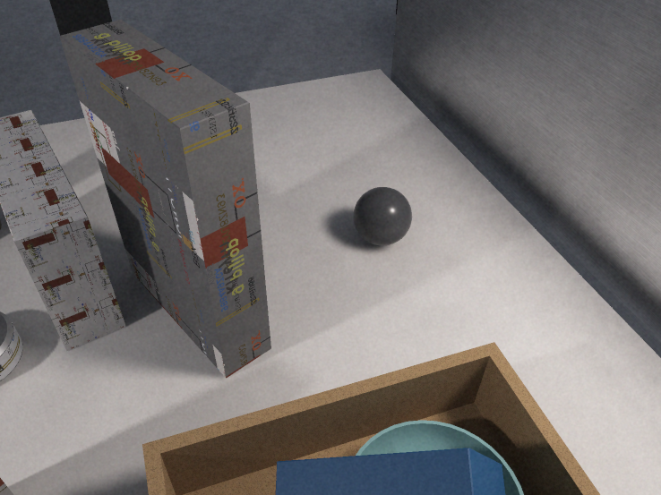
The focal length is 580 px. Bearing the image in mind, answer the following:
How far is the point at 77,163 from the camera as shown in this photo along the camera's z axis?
82.6 cm

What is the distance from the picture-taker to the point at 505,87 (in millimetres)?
775

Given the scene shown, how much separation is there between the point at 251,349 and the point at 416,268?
0.224 m

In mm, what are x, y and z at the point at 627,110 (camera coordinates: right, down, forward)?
(302, -139, 596)

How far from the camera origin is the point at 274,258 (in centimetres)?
68.9

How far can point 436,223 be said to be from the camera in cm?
74.1

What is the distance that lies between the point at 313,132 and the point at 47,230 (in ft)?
1.579

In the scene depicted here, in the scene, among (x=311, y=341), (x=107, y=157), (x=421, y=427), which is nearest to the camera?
(x=421, y=427)

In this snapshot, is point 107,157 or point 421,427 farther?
point 107,157

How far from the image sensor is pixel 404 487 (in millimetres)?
335

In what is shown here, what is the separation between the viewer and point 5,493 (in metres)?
0.430

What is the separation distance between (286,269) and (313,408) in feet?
0.797

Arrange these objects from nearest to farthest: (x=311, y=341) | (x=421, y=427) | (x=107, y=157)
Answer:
(x=421, y=427) → (x=107, y=157) → (x=311, y=341)

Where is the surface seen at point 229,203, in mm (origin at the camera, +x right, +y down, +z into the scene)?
(-76, -33, 442)

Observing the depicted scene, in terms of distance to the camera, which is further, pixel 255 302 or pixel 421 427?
pixel 255 302

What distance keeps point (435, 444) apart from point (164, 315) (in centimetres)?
31.1

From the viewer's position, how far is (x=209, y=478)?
474 mm

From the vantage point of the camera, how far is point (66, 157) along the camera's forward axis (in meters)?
0.837

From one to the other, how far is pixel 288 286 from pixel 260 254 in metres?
0.162

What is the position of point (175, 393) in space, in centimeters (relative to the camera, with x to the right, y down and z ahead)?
(-14.7, 13.9, 55.1)

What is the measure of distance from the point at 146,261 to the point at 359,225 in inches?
9.45

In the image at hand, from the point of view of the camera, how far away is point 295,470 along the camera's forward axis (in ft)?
1.220
